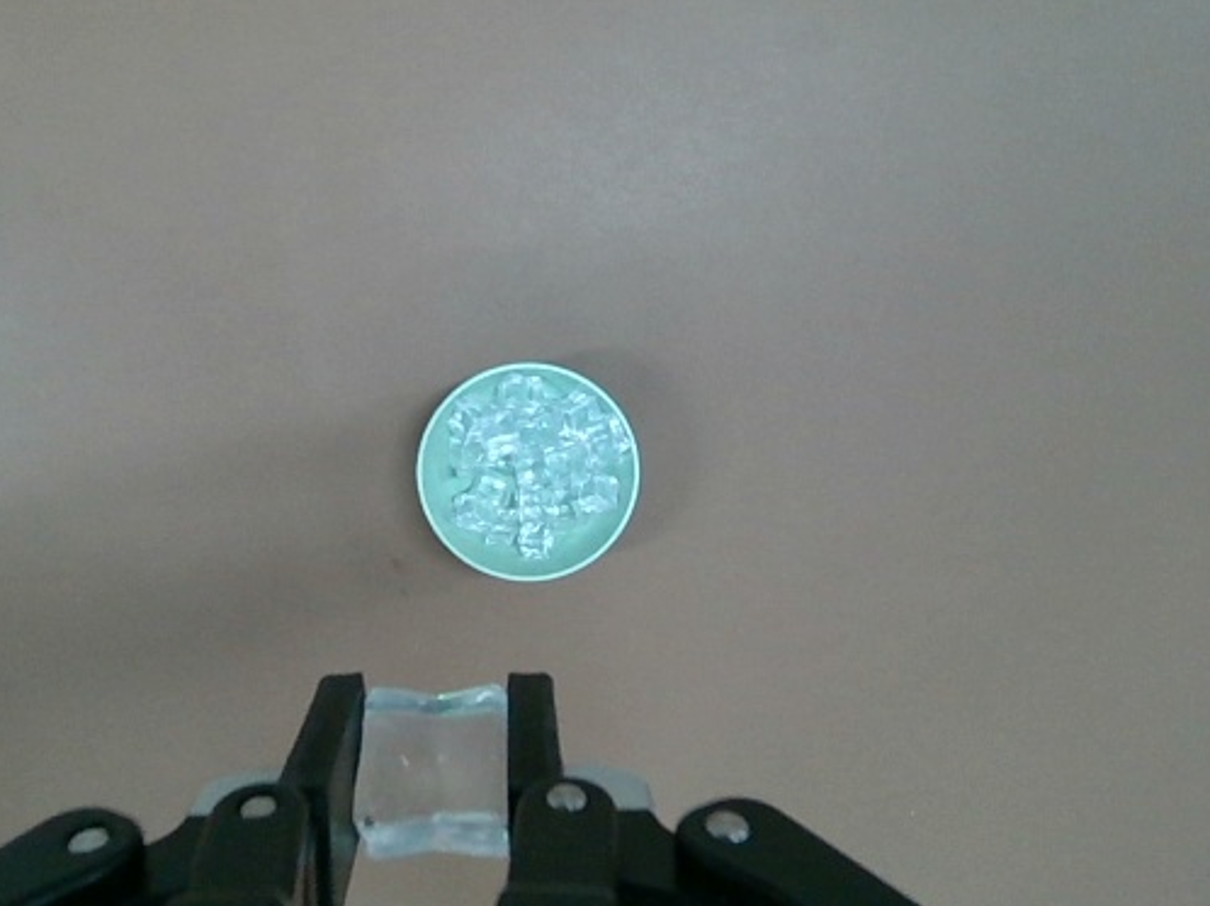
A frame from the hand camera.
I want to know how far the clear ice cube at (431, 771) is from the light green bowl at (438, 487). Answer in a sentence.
The distance separating the clear ice cube at (431, 771) and the light green bowl at (438, 487) is roughly 44.1 centimeters.

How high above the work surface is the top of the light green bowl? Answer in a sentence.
Measured up from the work surface, the highest point of the light green bowl is at 4.5 centimeters.

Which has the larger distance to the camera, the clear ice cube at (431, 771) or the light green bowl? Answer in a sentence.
Comparing the clear ice cube at (431, 771) with the light green bowl, the object at greater depth is the light green bowl.

